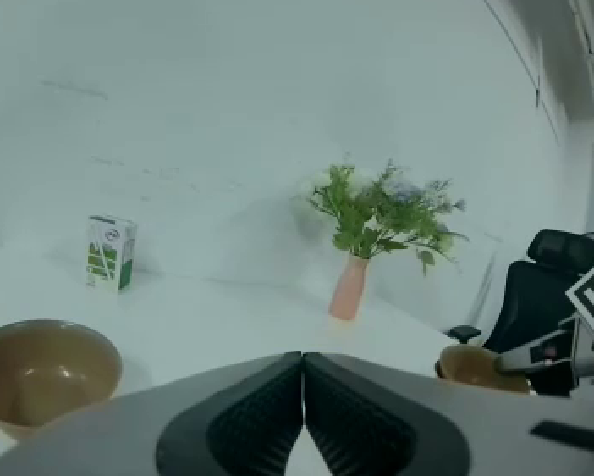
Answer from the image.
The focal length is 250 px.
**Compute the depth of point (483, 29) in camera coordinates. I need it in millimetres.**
About 784 mm from the camera.

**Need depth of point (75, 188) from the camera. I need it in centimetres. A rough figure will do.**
It's roughly 36 cm from the lens.

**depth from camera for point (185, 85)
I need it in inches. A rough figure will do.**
Looks like 16 in.

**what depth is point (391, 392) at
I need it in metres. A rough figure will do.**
Roughly 0.07 m.

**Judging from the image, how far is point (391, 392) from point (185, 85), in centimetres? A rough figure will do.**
~52 cm

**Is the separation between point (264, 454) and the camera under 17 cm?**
Yes.

